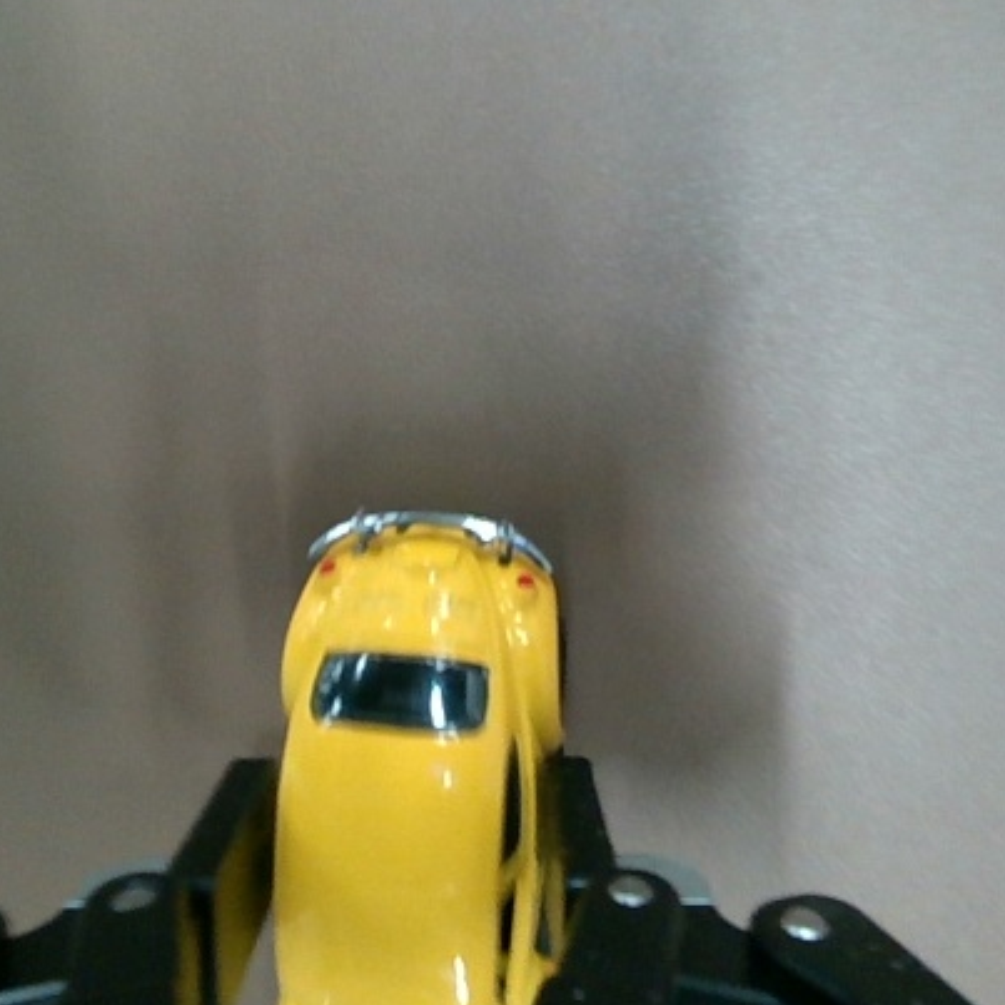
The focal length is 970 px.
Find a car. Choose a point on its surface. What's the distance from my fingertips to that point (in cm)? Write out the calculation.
Where the fingertips would meet: pixel (408, 807), depth ≈ 16.4 cm
Car: pixel (420, 679), depth ≈ 14.1 cm
Ahead = object depth - fingertip depth = 14.1 - 16.4 = -2.3 cm
Right of the fingertips ≈ 0.3 cm
Down from the fingertips ≈ -2.8 cm
Total distance = sqrt(ahead^2 + right^2 + down^2) = sqrt((-2.3)^2 + 0.3^2 + (-2.8)^2) = 3.6 cm
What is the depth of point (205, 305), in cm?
17.2
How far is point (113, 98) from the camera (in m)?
0.171
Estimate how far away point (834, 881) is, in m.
0.165
